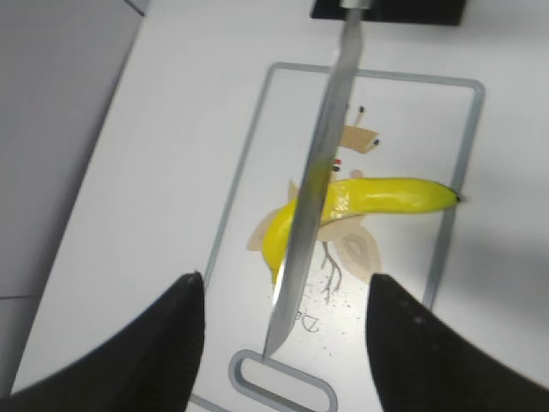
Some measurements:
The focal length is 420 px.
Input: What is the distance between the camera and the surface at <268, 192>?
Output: Depth: 0.444 m.
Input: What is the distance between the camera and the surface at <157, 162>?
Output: Depth: 0.513 m.
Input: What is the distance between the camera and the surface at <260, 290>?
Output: Depth: 0.430 m.
